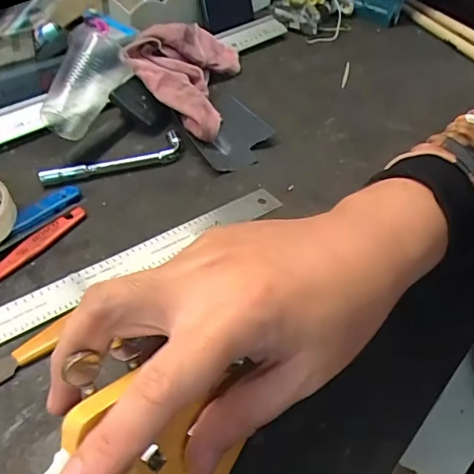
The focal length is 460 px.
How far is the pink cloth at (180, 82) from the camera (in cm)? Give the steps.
Edges: (127, 45), (217, 135)
Real size ≈ 13.9 cm
Size in pixels = √((217 - 127)² + (135 - 45)²) = 127 px
Depth = focal length · real size / size in pixels = 460 · 13.9 / 127 = 50.3 cm
